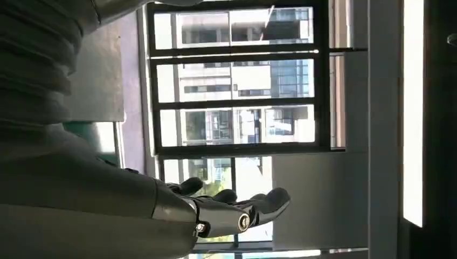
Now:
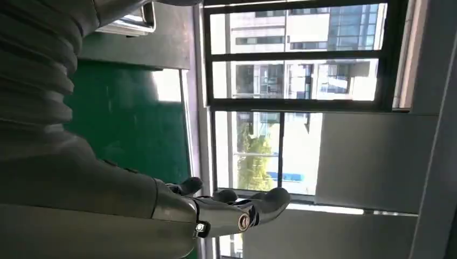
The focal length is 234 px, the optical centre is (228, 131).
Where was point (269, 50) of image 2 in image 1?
[218, 98]
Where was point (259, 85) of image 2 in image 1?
[211, 130]
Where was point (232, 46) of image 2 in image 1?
[181, 95]
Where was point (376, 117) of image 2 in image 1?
[319, 157]
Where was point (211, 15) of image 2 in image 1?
[158, 66]
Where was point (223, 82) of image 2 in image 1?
[173, 129]
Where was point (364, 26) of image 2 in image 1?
[300, 76]
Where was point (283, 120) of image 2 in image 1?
[234, 165]
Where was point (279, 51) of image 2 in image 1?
[227, 98]
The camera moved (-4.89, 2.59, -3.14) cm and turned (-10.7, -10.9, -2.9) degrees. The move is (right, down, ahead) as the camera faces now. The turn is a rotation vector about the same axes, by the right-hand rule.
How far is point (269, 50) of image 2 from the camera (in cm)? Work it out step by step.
Same point in image 1: (218, 98)
Lens distortion: small
Corrected for the turn = (218, 98) rotated by (10.7, 10.9, 2.9) degrees = (266, 52)
Parallax in x = 266 - 269 = -3 px, too small to triangulate
Estimated depth ≈ 230.0 cm
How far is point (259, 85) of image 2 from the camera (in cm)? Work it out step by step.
Same point in image 1: (211, 130)
Lens distortion: small
Corrected for the turn = (211, 130) rotated by (10.7, 10.9, 2.9) degrees = (257, 86)
Parallax in x = 257 - 259 = -2 px, too small to triangulate
Estimated depth ≈ 242.3 cm
